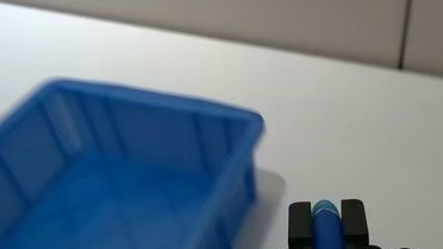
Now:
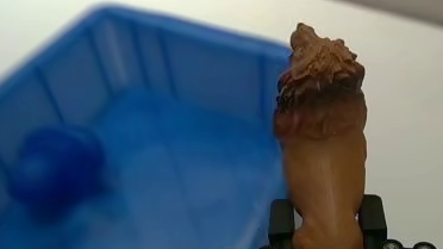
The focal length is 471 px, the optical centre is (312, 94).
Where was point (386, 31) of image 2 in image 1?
[325, 76]
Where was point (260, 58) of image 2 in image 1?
[195, 116]
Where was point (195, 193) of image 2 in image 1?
[145, 246]
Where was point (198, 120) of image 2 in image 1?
[148, 177]
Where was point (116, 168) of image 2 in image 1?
[71, 229]
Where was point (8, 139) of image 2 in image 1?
out of view
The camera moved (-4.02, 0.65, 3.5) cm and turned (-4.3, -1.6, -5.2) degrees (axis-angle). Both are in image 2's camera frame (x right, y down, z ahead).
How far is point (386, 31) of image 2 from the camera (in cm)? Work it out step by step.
Match in image 1: (325, 76)
Lens distortion: small
With the camera's turn undone = (325, 76) rotated by (4.3, 1.6, 5.2) degrees = (341, 42)
Disparity in x = 341 − 386 = -45 px
Pixels from centre = 341 − 312 = 29 px
Depth = (focal length × move right − pixels from centre × move ahead) ÷ disparity = (471 × (-4.02) − 29 × 3.5) ÷ (-45) = (-1893.42 − 101.5) ÷ (-45) = -1994.92 ÷ (-45) = 44.3 cm
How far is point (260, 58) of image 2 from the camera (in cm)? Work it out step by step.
Match in image 1: (195, 116)
Lens distortion: small
With the camera's turn undone = (195, 116) rotated by (4.3, 1.6, 5.2) degrees = (209, 71)
Disparity in x = 209 − 260 = -51 px
Pixels from centre = 209 − 312 = -103 px
Depth = (focal length × move right − pixels from centre × move ahead) ÷ disparity = (471 × (-4.02) − (-103) × 3.5) ÷ (-51) = (-1893.42 − (-360.5)) ÷ (-51) = -1532.92 ÷ (-51) = 30.1 cm
